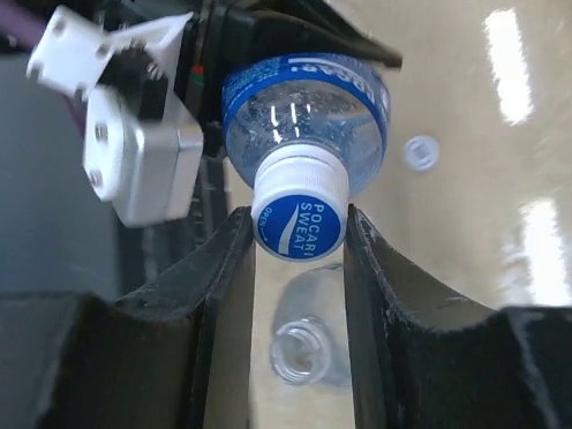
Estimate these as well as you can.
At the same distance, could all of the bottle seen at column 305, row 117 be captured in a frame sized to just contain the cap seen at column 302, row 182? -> no
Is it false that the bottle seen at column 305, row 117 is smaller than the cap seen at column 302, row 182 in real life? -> yes
